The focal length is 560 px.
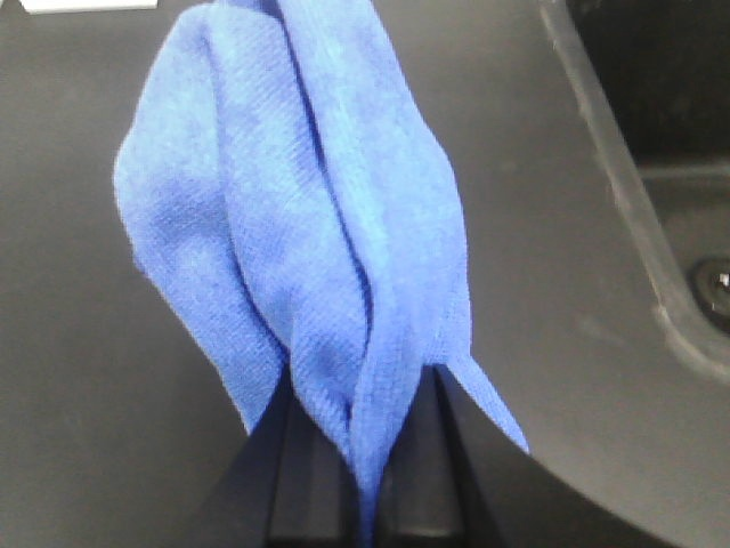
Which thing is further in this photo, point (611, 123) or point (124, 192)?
point (611, 123)

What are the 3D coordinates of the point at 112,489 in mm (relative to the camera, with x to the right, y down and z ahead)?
(-136, 126, 308)

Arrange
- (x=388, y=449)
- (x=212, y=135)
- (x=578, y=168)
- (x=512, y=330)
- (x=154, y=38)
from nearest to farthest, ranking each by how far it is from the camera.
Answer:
1. (x=388, y=449)
2. (x=212, y=135)
3. (x=512, y=330)
4. (x=578, y=168)
5. (x=154, y=38)

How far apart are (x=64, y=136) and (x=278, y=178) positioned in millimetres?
430

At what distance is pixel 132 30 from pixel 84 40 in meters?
0.044

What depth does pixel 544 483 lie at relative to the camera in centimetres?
7.5

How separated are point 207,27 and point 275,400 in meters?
0.072

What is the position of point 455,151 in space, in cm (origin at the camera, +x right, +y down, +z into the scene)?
(7.2, -8.1, 44.9)

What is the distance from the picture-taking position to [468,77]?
19.73 inches

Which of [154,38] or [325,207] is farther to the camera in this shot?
[154,38]

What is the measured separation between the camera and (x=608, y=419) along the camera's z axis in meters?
0.325

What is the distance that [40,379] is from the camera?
344 millimetres

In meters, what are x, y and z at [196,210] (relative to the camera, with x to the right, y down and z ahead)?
(-0.034, -0.009, 0.115)

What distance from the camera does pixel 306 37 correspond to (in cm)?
10.9

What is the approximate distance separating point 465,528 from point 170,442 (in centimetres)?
28.1

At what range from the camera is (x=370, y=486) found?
86 mm

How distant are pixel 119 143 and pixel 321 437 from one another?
43.0 centimetres

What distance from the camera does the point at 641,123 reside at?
2.345 ft

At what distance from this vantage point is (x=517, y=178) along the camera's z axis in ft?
1.414

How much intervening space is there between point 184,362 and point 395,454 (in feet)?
0.935

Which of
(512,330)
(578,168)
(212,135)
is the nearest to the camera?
(212,135)

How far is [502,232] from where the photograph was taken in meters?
0.401
